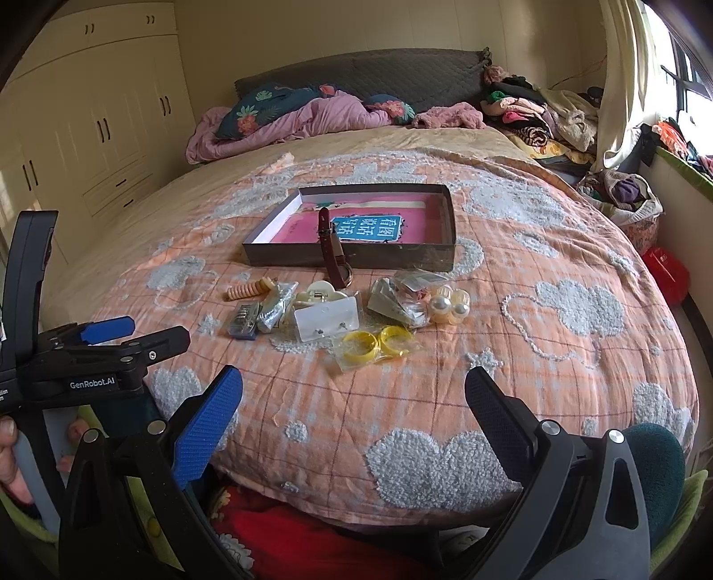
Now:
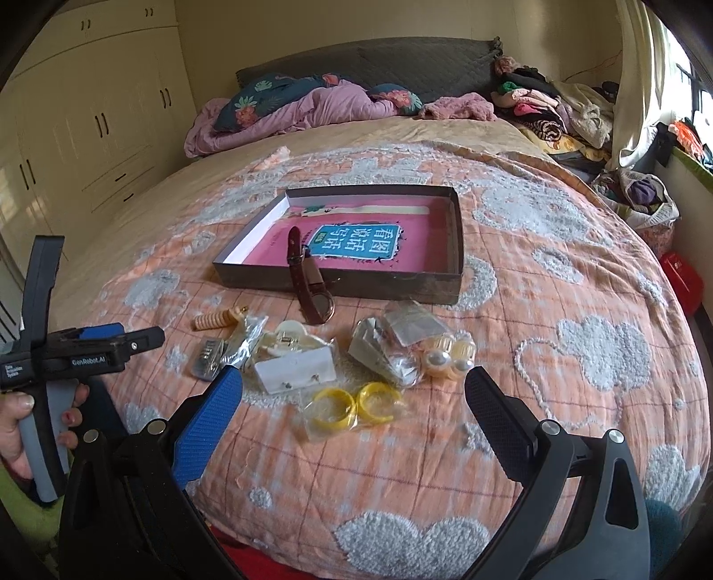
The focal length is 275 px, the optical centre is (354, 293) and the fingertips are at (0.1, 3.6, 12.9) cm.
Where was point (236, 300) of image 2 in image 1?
[264, 275]
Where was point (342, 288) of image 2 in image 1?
[358, 261]
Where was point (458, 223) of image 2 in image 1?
[451, 212]
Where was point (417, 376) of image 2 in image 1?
[425, 318]
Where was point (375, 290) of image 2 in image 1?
[385, 261]
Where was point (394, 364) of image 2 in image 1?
[406, 309]
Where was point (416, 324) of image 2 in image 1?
[422, 277]
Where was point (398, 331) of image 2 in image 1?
[408, 283]
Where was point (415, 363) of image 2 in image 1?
[423, 309]
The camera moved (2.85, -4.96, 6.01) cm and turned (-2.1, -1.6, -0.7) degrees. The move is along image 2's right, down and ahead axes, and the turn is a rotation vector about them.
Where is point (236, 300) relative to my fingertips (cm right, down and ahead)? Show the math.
Same point in image 1: (264, 275)
Lens distortion: too large to triangulate
Estimated depth ~ 31.4 cm
Right of the camera ~ -14.3 cm
Down from the camera ~ 0.9 cm
From the fingertips = (right, down, depth) - fingertips = (-14.3, 0.9, 31.4) - (0.1, 3.6, 12.9) = (-14.4, -2.7, 18.5) cm
Between the fingers? no
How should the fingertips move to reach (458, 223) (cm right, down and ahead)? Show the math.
Same point in image 1: (451, 212)
Lens distortion: too large to triangulate
Estimated depth ~ 32.4 cm
Right of the camera ~ 13.3 cm
Down from the camera ~ -8.8 cm
From the fingertips = (right, down, depth) - fingertips = (13.3, -8.8, 32.4) - (0.1, 3.6, 12.9) = (13.2, -12.4, 19.5) cm
Between the fingers? no
